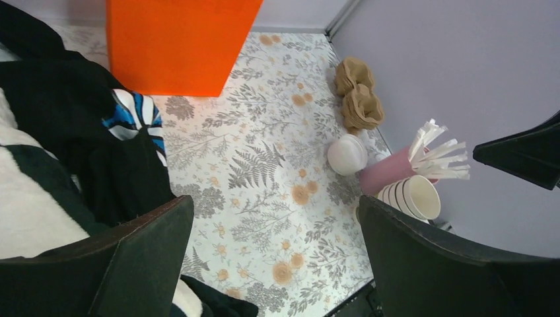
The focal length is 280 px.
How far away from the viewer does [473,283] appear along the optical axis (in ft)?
0.202

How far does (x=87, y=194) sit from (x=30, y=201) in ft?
0.384

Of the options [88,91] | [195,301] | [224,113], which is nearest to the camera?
[195,301]

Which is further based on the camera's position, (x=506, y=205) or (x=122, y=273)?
(x=506, y=205)

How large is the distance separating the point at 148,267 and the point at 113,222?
36.0 cm

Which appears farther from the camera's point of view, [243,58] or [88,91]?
[243,58]

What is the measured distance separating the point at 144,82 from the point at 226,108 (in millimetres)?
175

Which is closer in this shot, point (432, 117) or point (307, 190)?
point (307, 190)

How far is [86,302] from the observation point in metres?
0.066

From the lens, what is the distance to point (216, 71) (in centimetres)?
56.2

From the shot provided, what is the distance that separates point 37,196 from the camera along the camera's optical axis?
0.287 metres

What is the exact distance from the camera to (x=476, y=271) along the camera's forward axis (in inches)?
2.39

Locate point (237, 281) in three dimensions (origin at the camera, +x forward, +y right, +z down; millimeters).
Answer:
(498, -77, 210)

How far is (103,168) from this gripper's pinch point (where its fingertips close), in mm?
337

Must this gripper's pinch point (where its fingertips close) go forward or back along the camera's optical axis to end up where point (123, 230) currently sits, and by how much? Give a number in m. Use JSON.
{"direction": "back", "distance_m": 0.056}

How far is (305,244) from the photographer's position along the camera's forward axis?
1.940 ft

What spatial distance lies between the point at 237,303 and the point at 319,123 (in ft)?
1.568

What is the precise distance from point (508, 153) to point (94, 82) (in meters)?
0.552

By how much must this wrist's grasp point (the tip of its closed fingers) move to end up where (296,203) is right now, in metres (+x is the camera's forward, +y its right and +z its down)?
(0.475, 0.036, 0.072)

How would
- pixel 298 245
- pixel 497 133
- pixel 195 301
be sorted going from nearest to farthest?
pixel 195 301
pixel 298 245
pixel 497 133

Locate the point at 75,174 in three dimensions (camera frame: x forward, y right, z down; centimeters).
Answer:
(42.7, -31.3, 2.0)

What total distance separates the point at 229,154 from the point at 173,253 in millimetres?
480

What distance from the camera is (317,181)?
0.675 m

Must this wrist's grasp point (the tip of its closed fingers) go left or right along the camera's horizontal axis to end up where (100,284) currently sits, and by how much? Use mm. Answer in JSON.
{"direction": "left", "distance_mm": 44}

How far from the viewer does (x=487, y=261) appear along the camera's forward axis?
0.059 m

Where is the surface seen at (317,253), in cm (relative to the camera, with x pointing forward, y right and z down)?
(59.6, 7.7, 19.4)

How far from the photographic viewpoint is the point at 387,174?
66.0 cm
